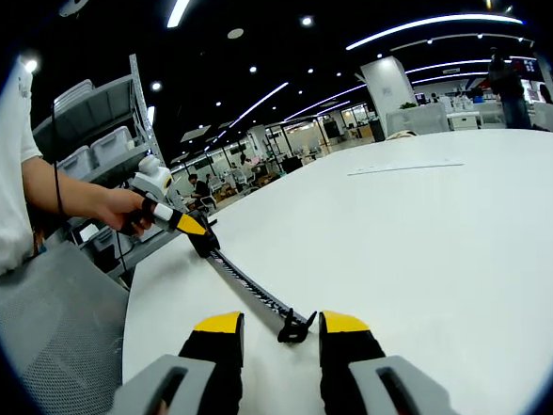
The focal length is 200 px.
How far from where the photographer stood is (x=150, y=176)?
321mm

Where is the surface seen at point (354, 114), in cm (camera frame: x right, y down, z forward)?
(220.1, -271.6, 497.4)

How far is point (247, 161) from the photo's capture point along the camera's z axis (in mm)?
5274

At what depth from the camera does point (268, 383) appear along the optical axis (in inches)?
3.47

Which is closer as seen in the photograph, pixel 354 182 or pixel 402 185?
pixel 402 185

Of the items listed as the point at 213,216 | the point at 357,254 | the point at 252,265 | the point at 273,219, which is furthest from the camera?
the point at 213,216

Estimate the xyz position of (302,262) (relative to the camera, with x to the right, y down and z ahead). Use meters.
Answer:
(0.029, 0.060, 0.213)

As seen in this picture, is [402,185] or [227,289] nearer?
[227,289]

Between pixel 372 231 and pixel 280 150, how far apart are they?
5.557 meters

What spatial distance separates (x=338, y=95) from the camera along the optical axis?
16.179ft

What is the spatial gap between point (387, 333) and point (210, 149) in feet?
19.299

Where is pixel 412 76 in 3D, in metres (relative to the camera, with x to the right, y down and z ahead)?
(4.184, -4.214, 4.110)

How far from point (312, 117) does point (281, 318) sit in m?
5.850

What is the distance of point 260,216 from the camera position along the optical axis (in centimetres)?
44.4

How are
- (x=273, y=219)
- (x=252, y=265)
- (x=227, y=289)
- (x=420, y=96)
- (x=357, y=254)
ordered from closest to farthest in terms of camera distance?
(x=357, y=254) → (x=227, y=289) → (x=252, y=265) → (x=273, y=219) → (x=420, y=96)

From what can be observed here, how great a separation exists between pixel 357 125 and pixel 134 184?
5.771 m

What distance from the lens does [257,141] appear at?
5.364 meters

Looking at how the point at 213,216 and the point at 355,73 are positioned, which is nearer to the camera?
the point at 213,216

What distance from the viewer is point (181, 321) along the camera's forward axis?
18.0cm

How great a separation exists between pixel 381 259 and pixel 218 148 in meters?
5.785

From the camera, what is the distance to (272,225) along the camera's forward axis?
1.189 ft

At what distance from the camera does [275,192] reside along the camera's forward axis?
642 mm

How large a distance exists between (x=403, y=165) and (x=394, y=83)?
17.517 ft
